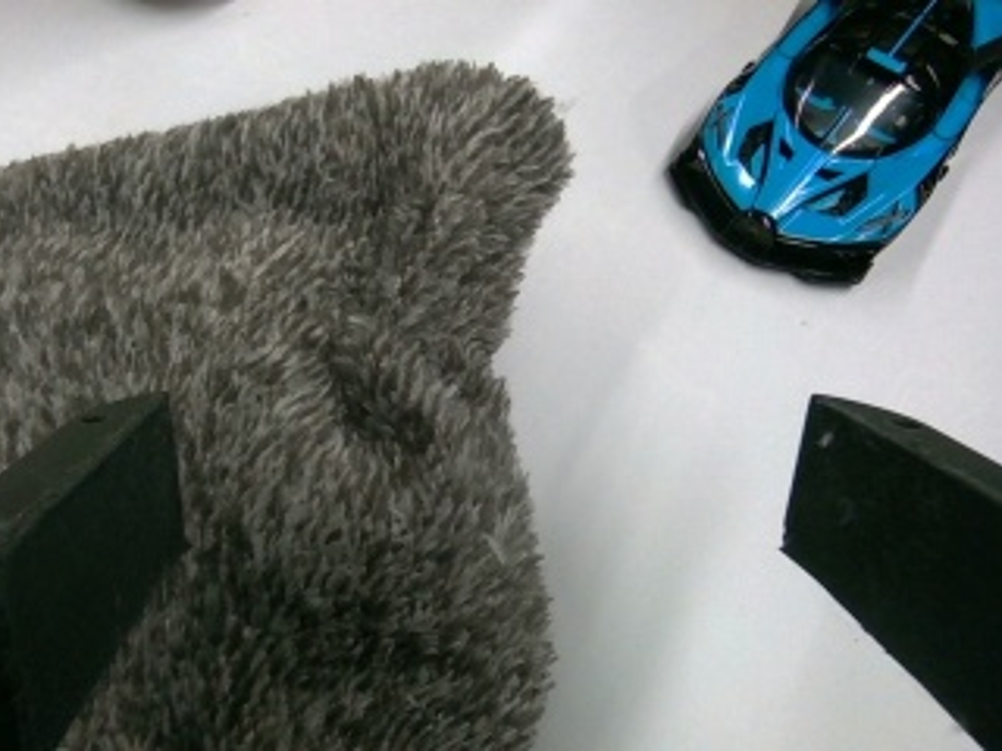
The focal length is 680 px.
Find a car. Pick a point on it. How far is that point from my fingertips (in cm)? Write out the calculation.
Where the fingertips would meet: pixel (486, 415), depth ≈ 11.2 cm
Car: pixel (806, 167), depth ≈ 19.8 cm
Forward = object depth - fingertip depth = 19.8 - 11.2 = 8.6 cm
Right of the fingertips ≈ 10.3 cm
Down from the fingertips ≈ -6.8 cm
Straight-line distance = √(forward² + right² + down²) = √(8.6² + 10.3² + (-6.8)²) = 15.0 cm
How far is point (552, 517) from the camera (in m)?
0.17
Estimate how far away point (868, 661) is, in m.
0.16
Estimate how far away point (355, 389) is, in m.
0.11
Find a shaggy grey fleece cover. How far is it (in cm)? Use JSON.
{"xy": [255, 261], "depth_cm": 13.2}
